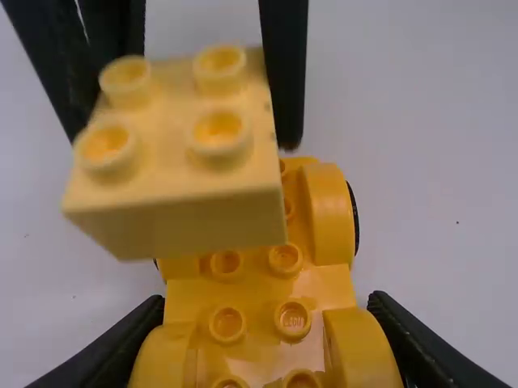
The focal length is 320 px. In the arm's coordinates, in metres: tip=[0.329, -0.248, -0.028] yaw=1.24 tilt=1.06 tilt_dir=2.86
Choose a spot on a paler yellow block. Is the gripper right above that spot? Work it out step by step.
Paler yellow block: at (175, 177)
Going straight down, the gripper lands at: (267, 311)
Gap right in the image: about -0.008 m
Gap up in the image: about 0.005 m
Image right, in the arm's axes = (cos(yaw), sin(yaw)) = (cos(1.24), sin(1.24)) = (0.325, 0.946)
Image up, in the arm's axes = (-sin(yaw), cos(yaw)) = (-0.946, 0.325)
Move = gap right * image right + gap up * image up = -0.008 * (0.325, 0.946) + 0.005 * (-0.946, 0.325) = (-0.007, -0.006) m
Goal = tip + move = (0.329, -0.248) + (-0.007, -0.006) = (0.322, -0.254) m
Length of the move = sqrt((-0.007)^2 + (-0.006)^2) = 0.009 m
Lined up (within 0.02 m)? 0.009 < 0.02, so yes
